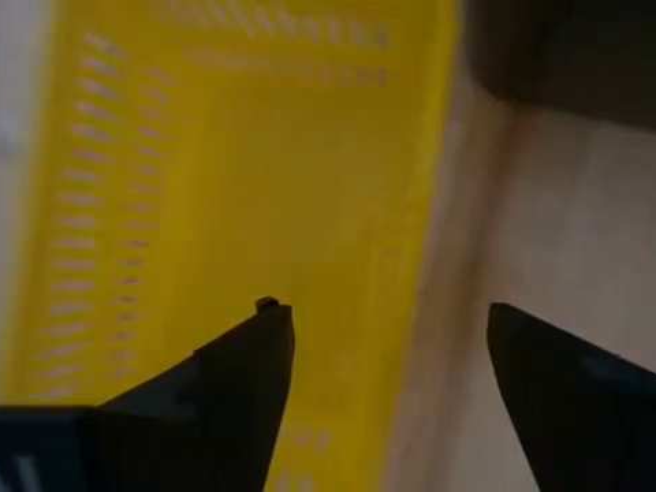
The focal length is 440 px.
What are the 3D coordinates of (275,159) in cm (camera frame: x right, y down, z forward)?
(-2.0, -3.3, 17.0)

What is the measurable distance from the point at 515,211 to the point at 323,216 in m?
0.070

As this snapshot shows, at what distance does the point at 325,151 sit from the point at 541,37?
87mm

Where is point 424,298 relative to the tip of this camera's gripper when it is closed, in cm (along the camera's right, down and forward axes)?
(1.8, -0.1, 5.3)

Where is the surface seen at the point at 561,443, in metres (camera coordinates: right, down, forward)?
(0.041, 0.035, 0.074)

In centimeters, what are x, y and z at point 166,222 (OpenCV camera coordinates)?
(-6.3, -0.9, 17.8)

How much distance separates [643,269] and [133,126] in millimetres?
190

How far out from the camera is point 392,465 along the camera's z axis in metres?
0.165

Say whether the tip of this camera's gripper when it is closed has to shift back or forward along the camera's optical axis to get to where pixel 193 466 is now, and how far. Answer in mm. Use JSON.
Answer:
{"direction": "back", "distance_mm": 54}

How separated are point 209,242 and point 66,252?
48mm

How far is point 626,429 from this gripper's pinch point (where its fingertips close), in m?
0.055

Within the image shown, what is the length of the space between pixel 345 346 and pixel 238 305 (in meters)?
0.044

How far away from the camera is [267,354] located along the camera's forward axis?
82 mm

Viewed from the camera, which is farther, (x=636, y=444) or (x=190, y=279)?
(x=190, y=279)

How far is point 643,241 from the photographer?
146mm

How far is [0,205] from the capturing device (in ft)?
0.616

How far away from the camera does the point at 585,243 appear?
0.149 metres

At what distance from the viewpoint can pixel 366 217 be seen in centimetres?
16.3

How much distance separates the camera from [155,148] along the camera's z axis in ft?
0.571

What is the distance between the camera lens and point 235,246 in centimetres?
17.3

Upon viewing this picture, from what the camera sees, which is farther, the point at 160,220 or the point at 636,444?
the point at 160,220

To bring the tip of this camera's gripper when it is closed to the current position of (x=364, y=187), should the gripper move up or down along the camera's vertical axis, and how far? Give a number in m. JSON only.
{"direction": "up", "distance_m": 0.042}

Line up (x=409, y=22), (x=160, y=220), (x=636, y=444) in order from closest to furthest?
(x=636, y=444), (x=409, y=22), (x=160, y=220)

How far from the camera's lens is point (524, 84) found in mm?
152

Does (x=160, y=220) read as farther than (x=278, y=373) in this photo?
Yes

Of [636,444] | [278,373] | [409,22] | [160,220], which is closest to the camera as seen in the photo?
[636,444]

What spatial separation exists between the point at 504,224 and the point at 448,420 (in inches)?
2.96
